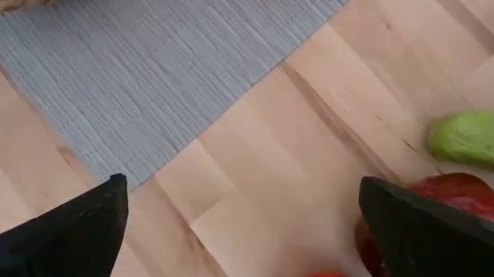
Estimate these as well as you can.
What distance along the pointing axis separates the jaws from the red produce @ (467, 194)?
That'd be 6.7 centimeters.
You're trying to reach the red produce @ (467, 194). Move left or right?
That's right.
